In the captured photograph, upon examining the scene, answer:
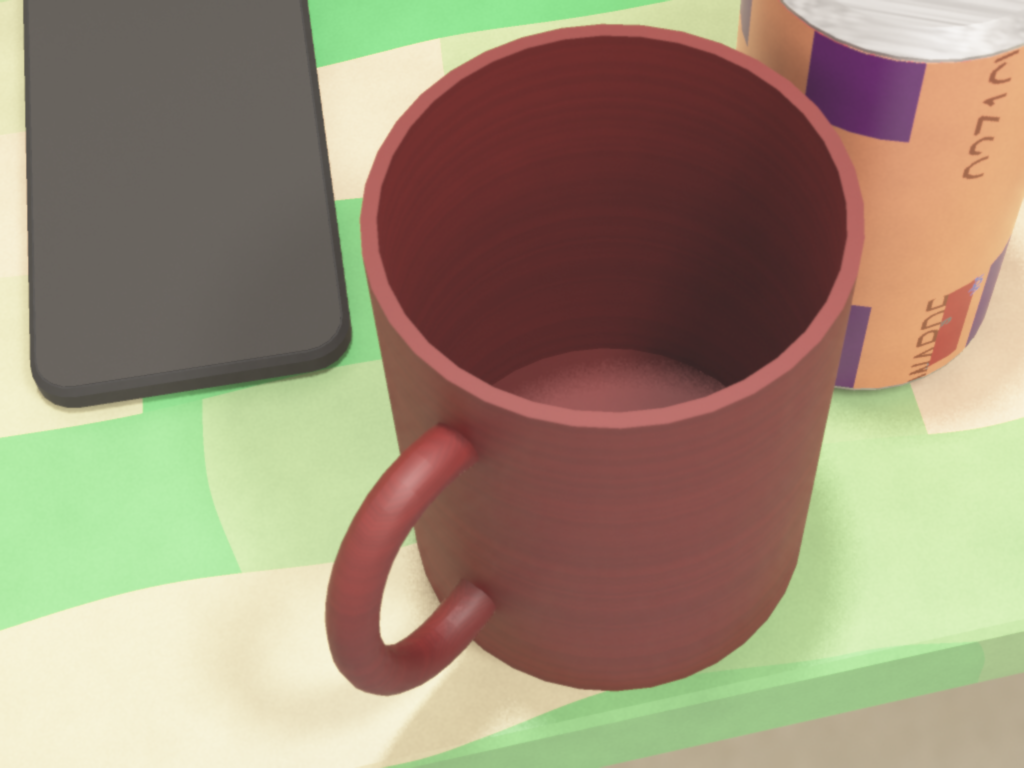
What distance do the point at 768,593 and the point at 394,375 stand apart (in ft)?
0.34

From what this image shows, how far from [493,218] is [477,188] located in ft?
0.04

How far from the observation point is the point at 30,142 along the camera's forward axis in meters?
0.47

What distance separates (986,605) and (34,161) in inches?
10.21

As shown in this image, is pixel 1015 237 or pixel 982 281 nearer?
pixel 982 281

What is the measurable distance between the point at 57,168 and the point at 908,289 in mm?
218

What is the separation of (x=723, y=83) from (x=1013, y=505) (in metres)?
0.13

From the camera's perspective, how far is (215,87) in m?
0.47

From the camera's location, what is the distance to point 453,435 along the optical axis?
314 millimetres

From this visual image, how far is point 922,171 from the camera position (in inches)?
13.91

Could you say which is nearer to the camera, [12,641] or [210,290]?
[12,641]

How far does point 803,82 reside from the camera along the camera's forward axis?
1.132 feet

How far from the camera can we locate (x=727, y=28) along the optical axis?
19.26 inches

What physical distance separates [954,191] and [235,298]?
0.17m

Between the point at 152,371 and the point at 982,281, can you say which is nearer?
the point at 982,281

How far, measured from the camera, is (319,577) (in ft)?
1.34

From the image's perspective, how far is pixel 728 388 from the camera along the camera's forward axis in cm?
29.8

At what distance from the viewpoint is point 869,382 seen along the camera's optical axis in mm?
420

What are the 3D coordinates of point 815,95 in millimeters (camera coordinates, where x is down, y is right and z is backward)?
(-55, 58, -345)

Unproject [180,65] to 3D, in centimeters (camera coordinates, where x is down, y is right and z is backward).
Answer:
(-8.5, -8.8, -47.9)

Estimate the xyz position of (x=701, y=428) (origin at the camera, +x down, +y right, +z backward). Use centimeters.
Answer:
(0.7, 3.1, -29.9)
